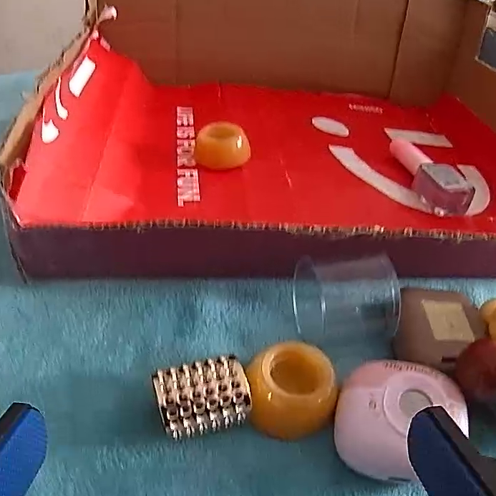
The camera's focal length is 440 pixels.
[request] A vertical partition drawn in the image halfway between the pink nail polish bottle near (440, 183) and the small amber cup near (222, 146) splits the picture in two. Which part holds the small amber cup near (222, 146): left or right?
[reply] left
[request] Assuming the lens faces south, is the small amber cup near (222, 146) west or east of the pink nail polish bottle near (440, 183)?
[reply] east
